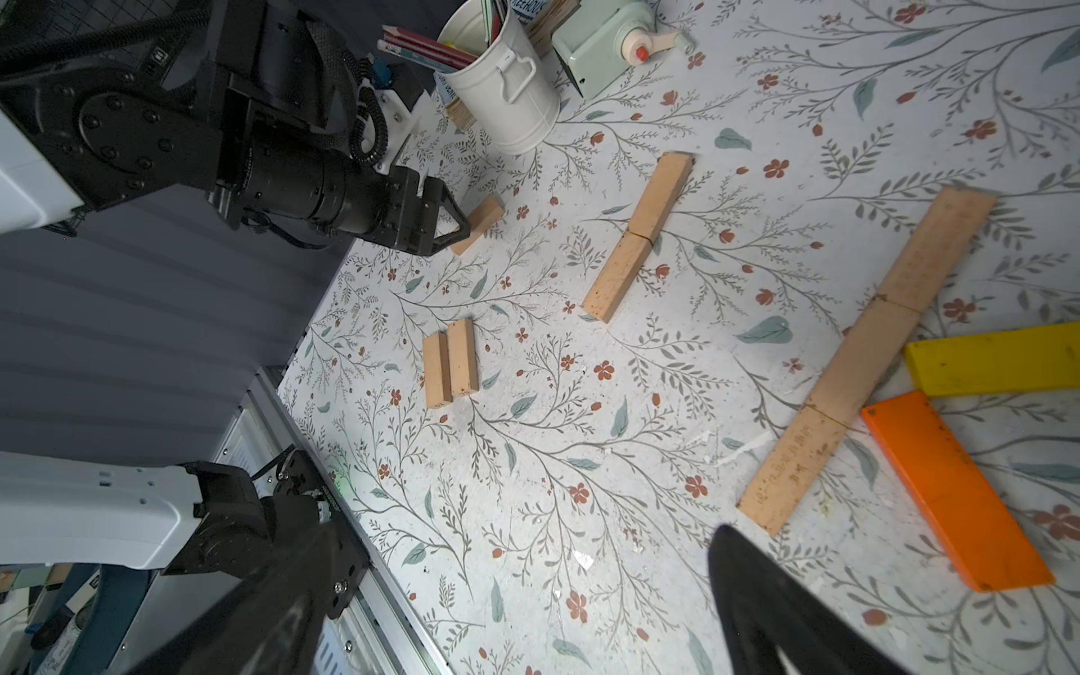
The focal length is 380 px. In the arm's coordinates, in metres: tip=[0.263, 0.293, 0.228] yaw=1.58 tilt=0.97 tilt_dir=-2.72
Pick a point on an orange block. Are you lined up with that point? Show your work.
Orange block: at (952, 490)
Spot straight below the gripper: (679, 519)
Error right in the image ≈ 0.139 m
Error up in the image ≈ 0.017 m
Image right, in the arm's axes = (cos(yaw), sin(yaw)) = (cos(1.58), sin(1.58)) = (-0.009, 1.000)
Image up, in the arm's axes = (-sin(yaw), cos(yaw)) = (-1.000, -0.009)
Move = error right * image right + error up * image up = 0.139 * (-0.009, 1.000) + 0.017 * (-1.000, -0.009) = (-0.018, 0.139) m
Goal = tip + move = (0.263, 0.293) + (-0.018, 0.139) = (0.245, 0.432) m
Length of the move = sqrt((-0.018)^2 + 0.139^2) = 0.140 m
Lined up (within 0.02 m)? 0.140 >= 0.02, so no
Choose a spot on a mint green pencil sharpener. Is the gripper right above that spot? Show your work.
Mint green pencil sharpener: at (602, 44)
Spot straight below the gripper: (679, 519)
Error right in the image ≈ -0.003 m
Error up in the image ≈ 0.391 m
Image right, in the arm's axes = (cos(yaw), sin(yaw)) = (cos(1.58), sin(1.58)) = (-0.009, 1.000)
Image up, in the arm's axes = (-sin(yaw), cos(yaw)) = (-1.000, -0.009)
Move = error right * image right + error up * image up = -0.003 * (-0.009, 1.000) + 0.391 * (-1.000, -0.009) = (-0.391, -0.007) m
Goal = tip + move = (0.263, 0.293) + (-0.391, -0.007) = (-0.128, 0.286) m
Length of the move = sqrt((-0.391)^2 + (-0.007)^2) = 0.391 m
Lined up (within 0.02 m)? 0.391 >= 0.02, so no
